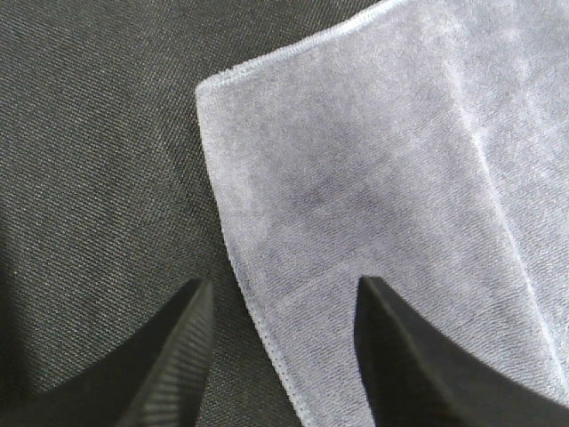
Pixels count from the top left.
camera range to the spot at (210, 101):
23.0cm
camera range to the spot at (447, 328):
20.6cm
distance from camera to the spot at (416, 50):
23.1cm
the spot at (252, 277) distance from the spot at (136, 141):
9.2cm
